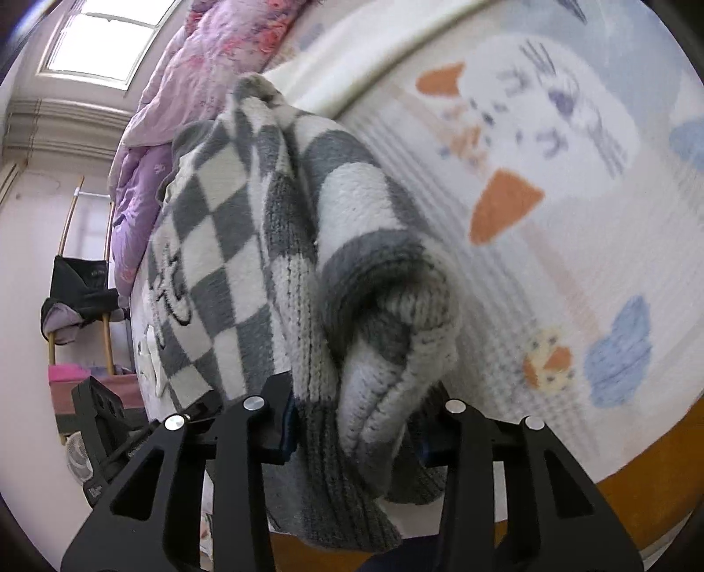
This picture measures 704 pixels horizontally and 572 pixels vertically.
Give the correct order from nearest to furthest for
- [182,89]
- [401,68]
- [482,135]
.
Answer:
[482,135] → [401,68] → [182,89]

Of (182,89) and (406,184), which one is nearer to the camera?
(406,184)

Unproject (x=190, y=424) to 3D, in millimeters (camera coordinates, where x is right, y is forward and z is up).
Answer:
(-52, 69, -43)

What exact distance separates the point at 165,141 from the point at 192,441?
0.829m

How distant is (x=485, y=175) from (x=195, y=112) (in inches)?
26.63

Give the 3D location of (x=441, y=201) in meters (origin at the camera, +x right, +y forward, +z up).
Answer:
(0.069, 0.196, 0.069)

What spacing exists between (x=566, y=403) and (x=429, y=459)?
5.80 inches

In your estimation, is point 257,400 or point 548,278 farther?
point 548,278

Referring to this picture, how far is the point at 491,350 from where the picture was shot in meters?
0.172

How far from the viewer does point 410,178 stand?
0.215 metres

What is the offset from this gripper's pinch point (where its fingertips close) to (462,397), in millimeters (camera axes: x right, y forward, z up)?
(82, 53, -44)

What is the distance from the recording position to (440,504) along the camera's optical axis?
18.2cm

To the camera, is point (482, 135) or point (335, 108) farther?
point (335, 108)

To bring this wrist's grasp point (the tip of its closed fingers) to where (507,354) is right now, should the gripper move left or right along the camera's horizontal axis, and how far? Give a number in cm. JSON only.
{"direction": "right", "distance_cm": 10.7}

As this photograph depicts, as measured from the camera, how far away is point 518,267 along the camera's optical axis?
0.521 feet

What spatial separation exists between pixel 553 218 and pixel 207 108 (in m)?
0.684

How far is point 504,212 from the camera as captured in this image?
16.4 cm

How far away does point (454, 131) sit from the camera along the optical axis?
0.609 feet

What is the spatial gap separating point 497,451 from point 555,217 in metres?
0.154

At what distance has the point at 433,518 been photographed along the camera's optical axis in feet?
0.604

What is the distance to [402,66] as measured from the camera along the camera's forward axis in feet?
0.704

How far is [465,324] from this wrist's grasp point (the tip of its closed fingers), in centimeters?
9.8

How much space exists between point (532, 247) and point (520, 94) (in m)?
0.132

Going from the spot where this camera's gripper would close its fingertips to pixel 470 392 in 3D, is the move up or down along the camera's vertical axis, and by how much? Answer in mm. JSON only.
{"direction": "down", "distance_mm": 39}

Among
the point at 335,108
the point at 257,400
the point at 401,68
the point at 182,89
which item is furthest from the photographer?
the point at 182,89

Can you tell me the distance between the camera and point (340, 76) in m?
0.257

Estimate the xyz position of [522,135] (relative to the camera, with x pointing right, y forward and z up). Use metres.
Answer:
(0.128, 0.151, 0.116)
